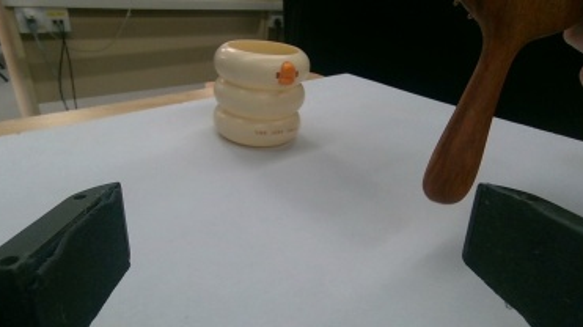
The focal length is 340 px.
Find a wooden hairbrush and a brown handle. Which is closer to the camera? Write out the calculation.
Wooden hairbrush: at (517, 21), depth ≈ 18.8 cm
Brown handle: at (454, 162), depth ≈ 21.0 cm
Depths: 18.8 < 21.0
Answer: wooden hairbrush
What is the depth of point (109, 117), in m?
0.431
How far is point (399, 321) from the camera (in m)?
0.203
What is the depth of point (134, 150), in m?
0.361
